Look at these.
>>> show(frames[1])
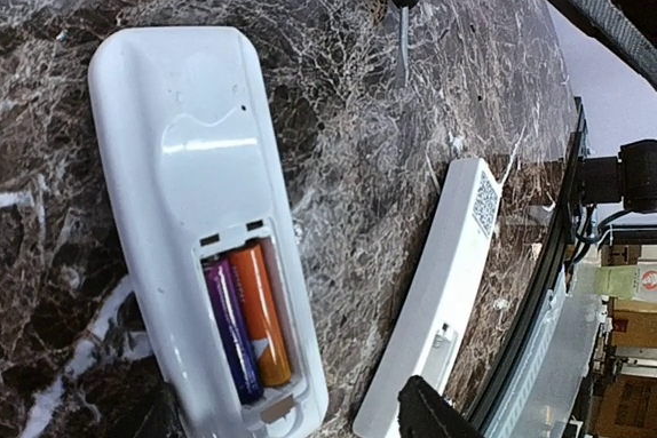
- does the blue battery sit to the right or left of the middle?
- Left
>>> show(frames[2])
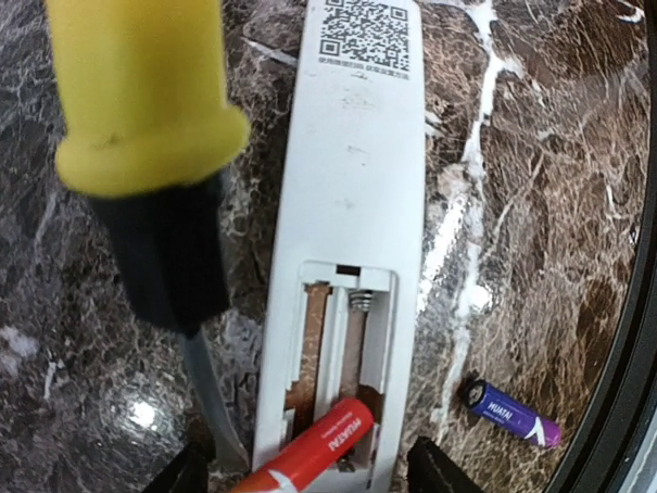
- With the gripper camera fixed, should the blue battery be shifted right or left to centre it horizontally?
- Left
